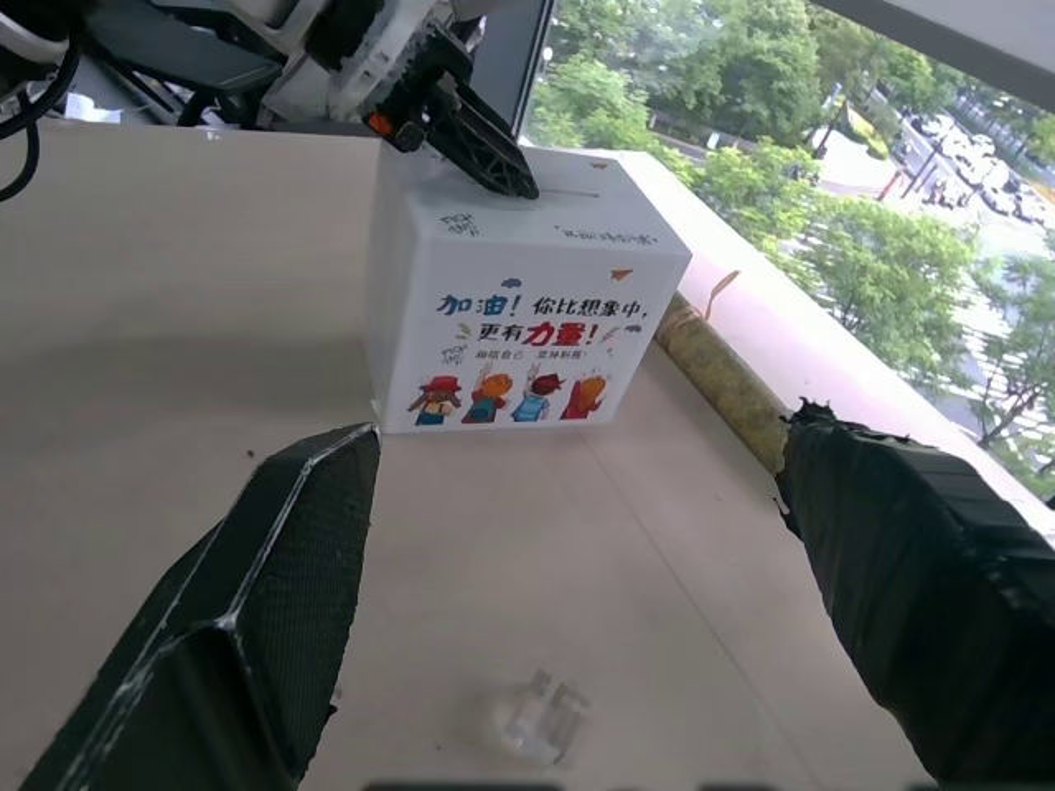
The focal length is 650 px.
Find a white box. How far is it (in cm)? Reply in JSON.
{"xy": [515, 308], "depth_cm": 41.8}
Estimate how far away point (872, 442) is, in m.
0.083
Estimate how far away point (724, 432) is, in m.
0.536
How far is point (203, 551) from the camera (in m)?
0.064
